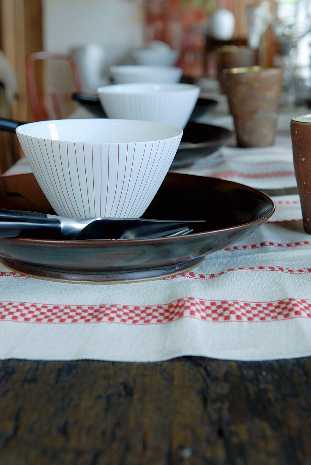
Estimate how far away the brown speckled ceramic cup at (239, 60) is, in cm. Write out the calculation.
Edges: (225, 45), (225, 94)
True size: about 14.8 cm
Apparent size = 94 - 45 = 49 px
Focal length: about 510 px
Distance from the camera = focal length * true size / apparent size = 510 * 14.8 / 49 = 154.0 cm
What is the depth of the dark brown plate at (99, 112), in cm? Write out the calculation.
Edges: (72, 99), (216, 106)
True size: about 26.5 cm
Apparent size = sqrt((216 - 72)^2 + (106 - 99)^2) = 144 px
Distance from the camera = focal length * true size / apparent size = 510 * 26.5 / 144 = 93.9 cm
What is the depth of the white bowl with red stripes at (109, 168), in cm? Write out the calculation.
Edges: (16, 134), (182, 134)
True size: about 13.1 cm
Apparent size = 182 - 16 = 166 px
Distance from the camera = focal length * true size / apparent size = 510 * 13.1 / 166 = 40.2 cm
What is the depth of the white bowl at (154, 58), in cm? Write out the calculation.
Edges: (131, 56), (177, 58)
True size: about 16.4 cm
Apparent size = sqrt((177 - 131)^2 + (58 - 56)^2) = 46 px
Distance from the camera = focal length * true size / apparent size = 510 * 16.4 / 46 = 181.8 cm
